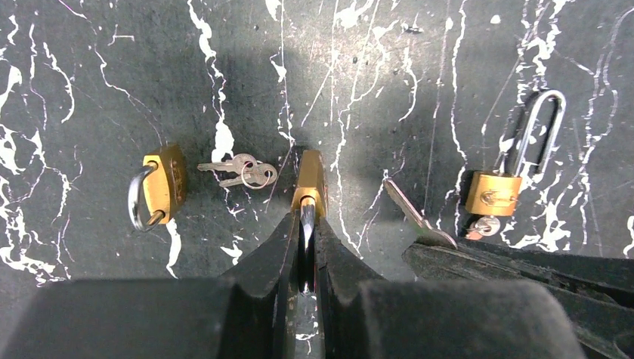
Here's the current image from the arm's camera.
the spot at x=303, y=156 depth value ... 7 in.
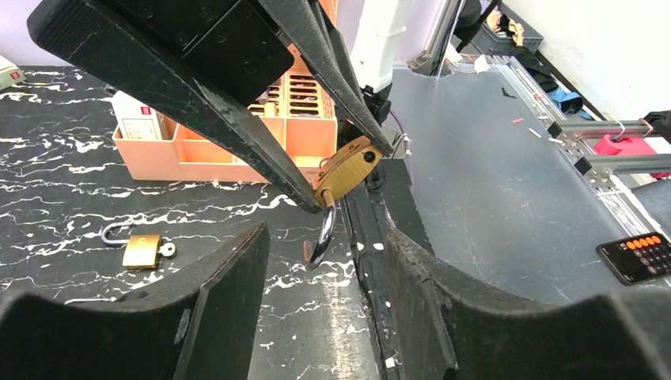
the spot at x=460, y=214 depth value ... 23 in.
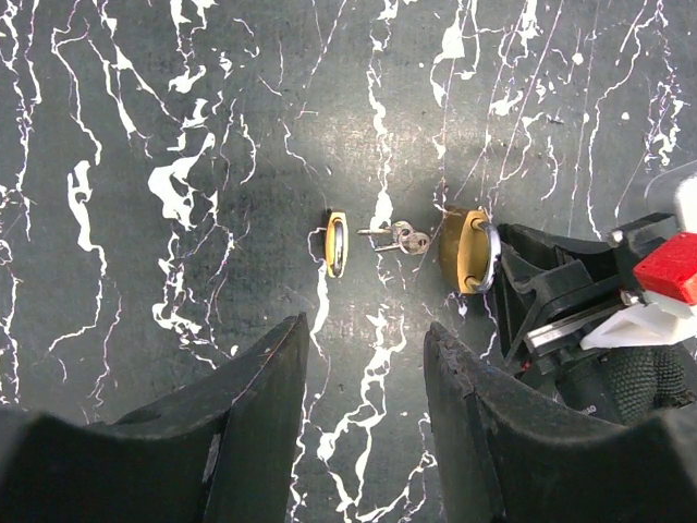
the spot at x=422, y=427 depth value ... 13 in.
